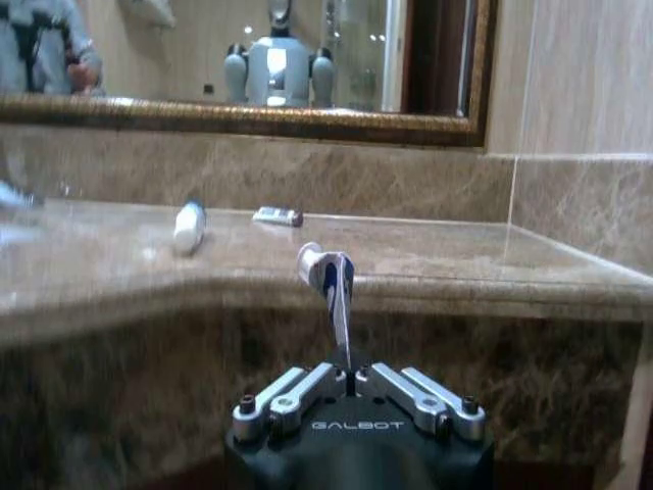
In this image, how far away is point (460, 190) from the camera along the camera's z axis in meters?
0.774

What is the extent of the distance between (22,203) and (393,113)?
792 mm

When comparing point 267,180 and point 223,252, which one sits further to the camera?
point 267,180

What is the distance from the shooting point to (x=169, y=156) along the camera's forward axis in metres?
0.751

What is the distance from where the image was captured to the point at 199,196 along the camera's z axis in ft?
2.496

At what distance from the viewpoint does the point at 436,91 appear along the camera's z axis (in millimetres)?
777

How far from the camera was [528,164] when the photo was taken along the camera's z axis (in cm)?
72.5

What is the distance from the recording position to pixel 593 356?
1.539 ft

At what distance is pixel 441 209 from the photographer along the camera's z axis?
2.563 ft

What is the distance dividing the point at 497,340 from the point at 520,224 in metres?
0.357

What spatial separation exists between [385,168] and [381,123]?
0.255ft

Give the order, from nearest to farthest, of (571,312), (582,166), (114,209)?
1. (571,312)
2. (582,166)
3. (114,209)

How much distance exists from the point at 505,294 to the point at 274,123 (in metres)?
0.534

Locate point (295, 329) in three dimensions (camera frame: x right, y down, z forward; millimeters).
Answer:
(-45, 79, 458)

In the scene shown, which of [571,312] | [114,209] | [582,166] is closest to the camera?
[571,312]

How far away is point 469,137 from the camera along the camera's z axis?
75.2cm

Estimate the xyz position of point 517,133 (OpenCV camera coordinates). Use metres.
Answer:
(0.441, -0.208, 0.771)

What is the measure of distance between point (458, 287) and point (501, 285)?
0.056 meters

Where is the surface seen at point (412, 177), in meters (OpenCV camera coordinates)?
(0.194, -0.130, 0.768)

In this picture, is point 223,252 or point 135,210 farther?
point 135,210

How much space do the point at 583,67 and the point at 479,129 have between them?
197 mm

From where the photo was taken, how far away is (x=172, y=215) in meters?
0.681
